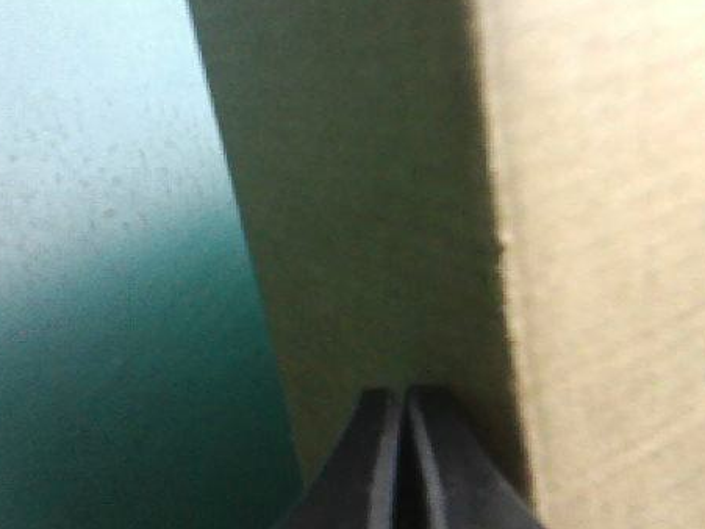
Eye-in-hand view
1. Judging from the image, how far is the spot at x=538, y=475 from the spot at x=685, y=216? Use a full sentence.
In the real scene, the spot at x=538, y=475 and the spot at x=685, y=216 are separated by 44 mm, point to point.
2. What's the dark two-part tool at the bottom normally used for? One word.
gripping
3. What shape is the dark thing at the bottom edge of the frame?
tapered, narrowing toward the top
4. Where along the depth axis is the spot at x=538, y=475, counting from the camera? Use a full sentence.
The camera's distance to the spot at x=538, y=475 comes out to 110 mm.
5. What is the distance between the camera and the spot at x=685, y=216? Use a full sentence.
The spot at x=685, y=216 appears at a camera distance of 113 mm.
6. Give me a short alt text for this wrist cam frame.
Blurry close-up of a brown cardboard surface beside a shiny teal surface, with dark gripper tips at the bottom.
